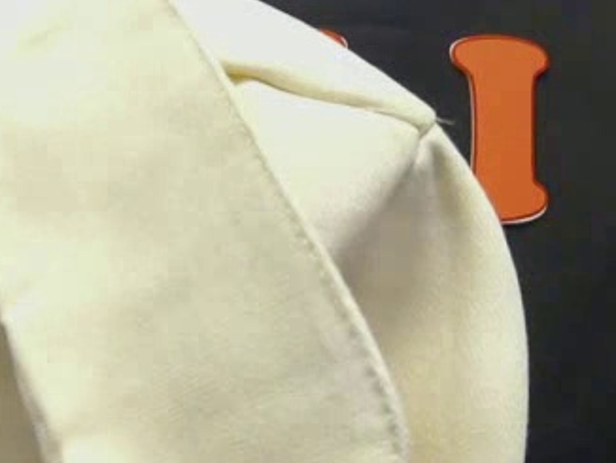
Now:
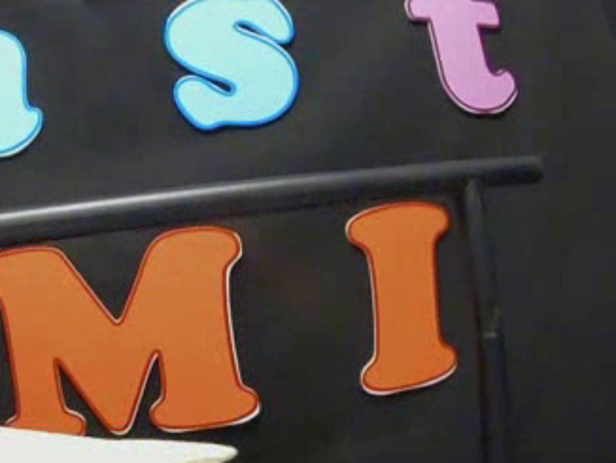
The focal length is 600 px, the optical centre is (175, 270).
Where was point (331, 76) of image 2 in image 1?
out of view
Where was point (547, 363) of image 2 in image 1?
out of view
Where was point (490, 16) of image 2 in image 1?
out of view
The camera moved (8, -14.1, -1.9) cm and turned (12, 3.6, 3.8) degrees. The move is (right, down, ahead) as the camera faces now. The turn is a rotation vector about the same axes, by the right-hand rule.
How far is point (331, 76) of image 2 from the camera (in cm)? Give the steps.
Match in image 1: out of view, so can't triangulate
Estimated depth ≈ 85.0 cm
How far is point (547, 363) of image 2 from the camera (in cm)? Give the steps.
Match in image 1: out of view, so can't triangulate
Estimated depth ≈ 84.6 cm
